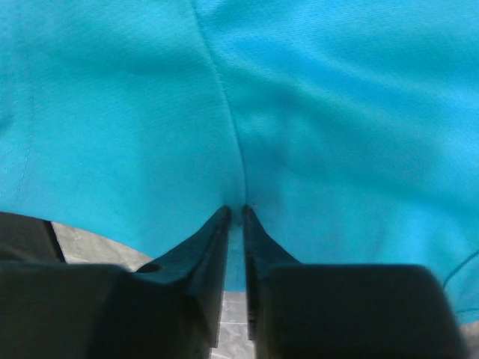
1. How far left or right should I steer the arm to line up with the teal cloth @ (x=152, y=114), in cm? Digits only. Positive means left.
3.6
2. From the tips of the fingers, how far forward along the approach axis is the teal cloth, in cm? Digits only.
2.3
